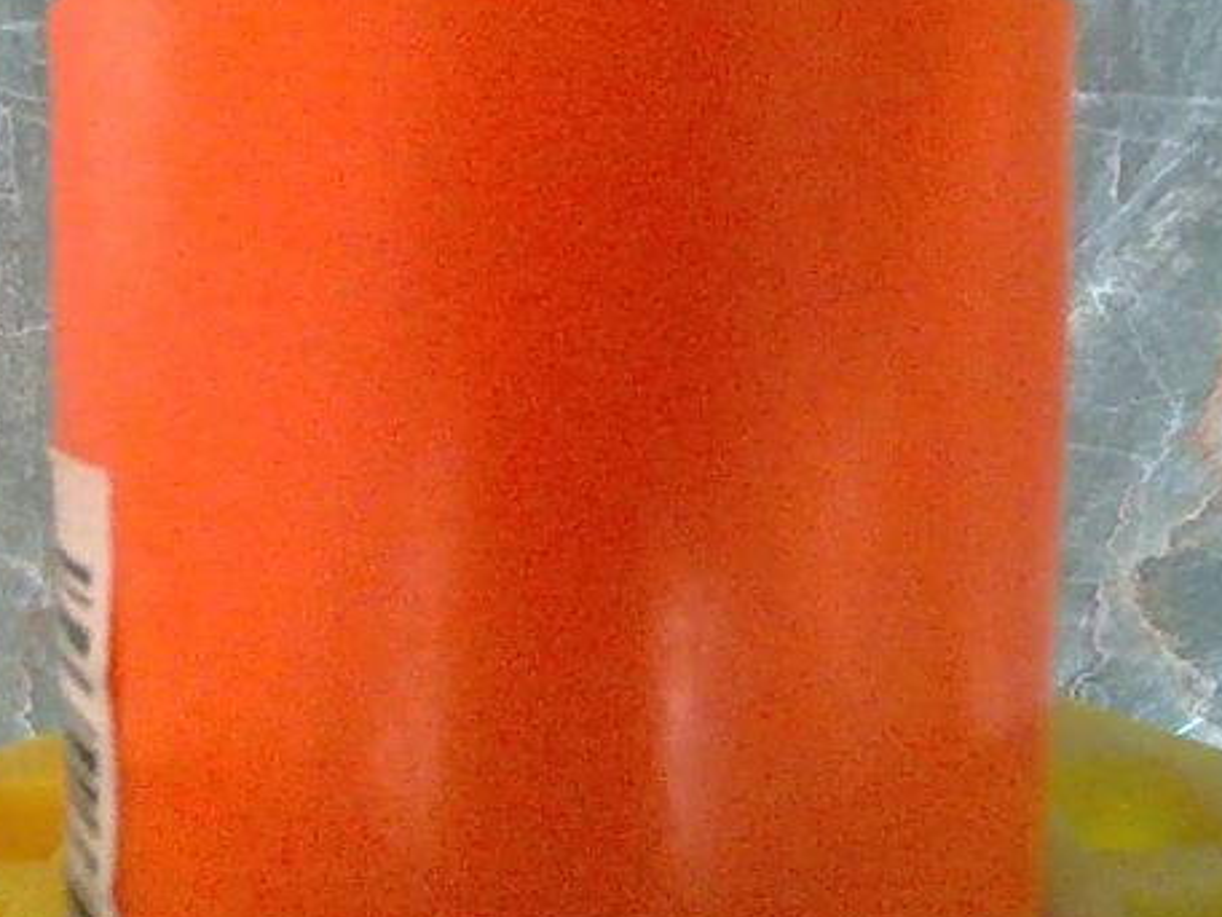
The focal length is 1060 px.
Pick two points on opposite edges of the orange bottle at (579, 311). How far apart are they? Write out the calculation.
True size ≈ 5.5 cm
Edges: (54, 311), (1062, 311)
Size in the image = 1062 - 54 = 1008 px
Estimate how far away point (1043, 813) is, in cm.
6.1
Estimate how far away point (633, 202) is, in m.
0.046
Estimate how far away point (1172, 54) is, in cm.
9.5
